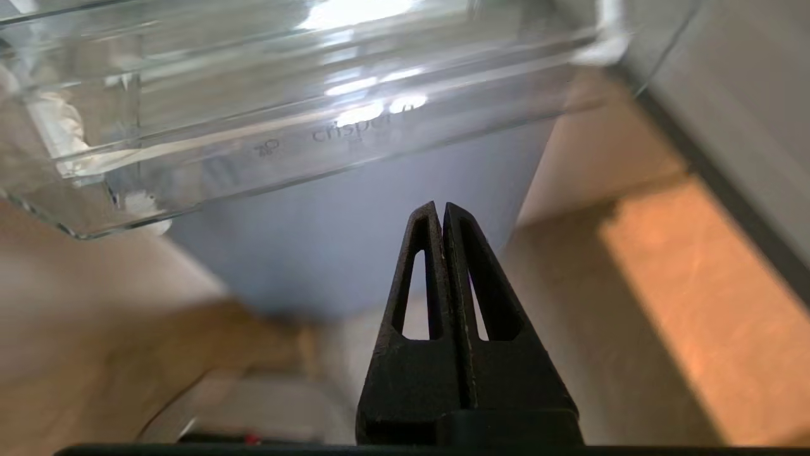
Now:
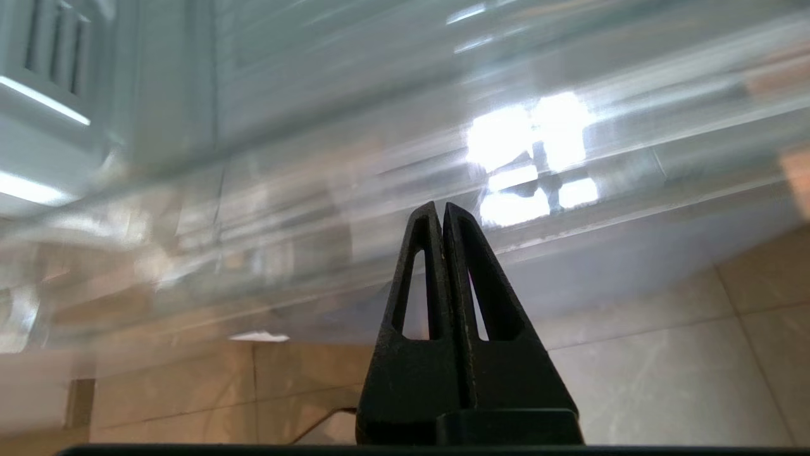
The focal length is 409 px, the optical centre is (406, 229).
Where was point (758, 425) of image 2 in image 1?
[578, 368]
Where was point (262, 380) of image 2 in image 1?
[122, 390]
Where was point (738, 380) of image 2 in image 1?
[562, 336]
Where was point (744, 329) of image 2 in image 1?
[563, 296]
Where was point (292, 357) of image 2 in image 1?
[162, 360]
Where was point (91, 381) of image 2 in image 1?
out of view
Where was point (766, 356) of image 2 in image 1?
[579, 315]
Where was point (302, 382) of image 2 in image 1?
[172, 385]
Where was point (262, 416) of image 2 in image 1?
[119, 430]
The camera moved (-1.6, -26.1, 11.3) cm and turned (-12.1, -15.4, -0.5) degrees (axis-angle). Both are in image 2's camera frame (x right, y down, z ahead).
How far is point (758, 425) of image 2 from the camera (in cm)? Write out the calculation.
Match in image 1: (578, 368)
Lens distortion: small
Without the rotation = (578, 368) rotated by (12.1, 15.4, 0.5) degrees = (713, 293)
Parallax in y = 293 - 425 = -132 px
Pixels from centre = 293 - 229 = 64 px
Depth = (focal length * move down - pixels from centre * move ahead) / parallax = (409 * (-26.1) - 64 * 11.3) / (-132) = (-10674.9 - 723.2) / (-132) = -11398.1 / (-132) = 86.3 cm
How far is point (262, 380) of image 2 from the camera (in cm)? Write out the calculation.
Match in image 1: (122, 390)
Lens distortion: small
Without the rotation = (122, 390) rotated by (12.1, 15.4, 0.5) degrees = (271, 281)
Parallax in y = 281 - 380 = -99 px
Pixels from centre = 281 - 229 = 52 px
Depth = (focal length * move down - pixels from centre * move ahead) / parallax = (409 * (-26.1) - 52 * 11.3) / (-99) = (-10674.9 - 587.6) / (-99) = -11262.5 / (-99) = 113.8 cm
